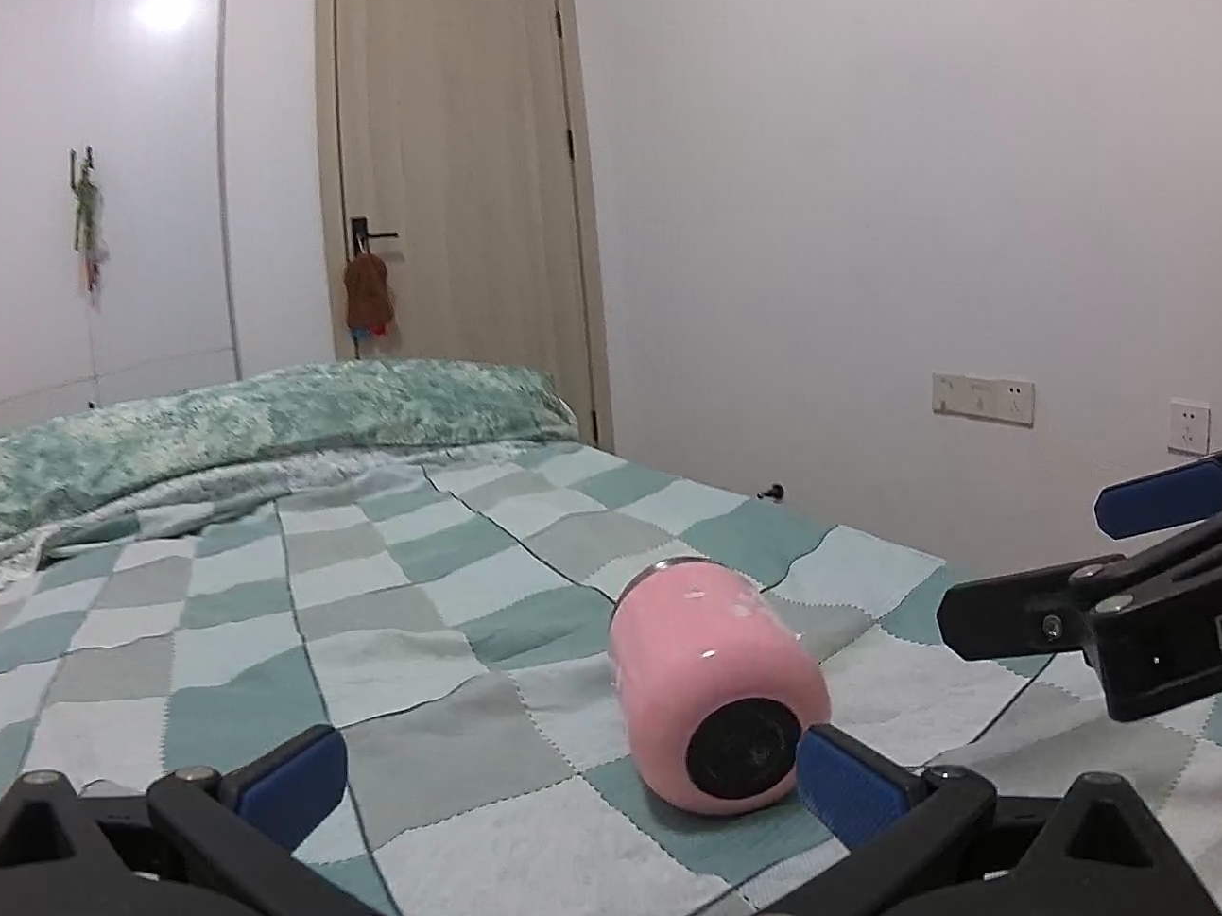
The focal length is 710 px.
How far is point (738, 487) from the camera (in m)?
2.065
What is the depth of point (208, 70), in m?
1.540
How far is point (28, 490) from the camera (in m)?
0.742
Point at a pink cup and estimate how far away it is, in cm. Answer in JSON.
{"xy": [720, 691], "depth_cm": 24.9}
